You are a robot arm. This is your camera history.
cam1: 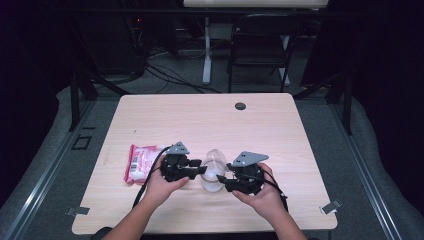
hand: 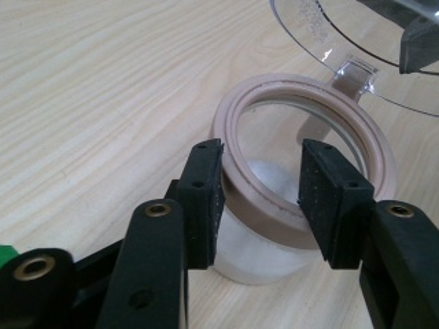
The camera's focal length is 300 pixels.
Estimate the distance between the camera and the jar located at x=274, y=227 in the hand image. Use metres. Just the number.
0.098
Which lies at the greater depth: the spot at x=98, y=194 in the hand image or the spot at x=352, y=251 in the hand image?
spot at x=98, y=194 in the hand image
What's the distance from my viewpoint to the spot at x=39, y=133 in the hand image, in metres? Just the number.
0.206
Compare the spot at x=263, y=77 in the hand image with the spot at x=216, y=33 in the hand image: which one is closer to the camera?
spot at x=263, y=77 in the hand image
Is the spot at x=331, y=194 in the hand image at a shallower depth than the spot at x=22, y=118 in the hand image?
yes
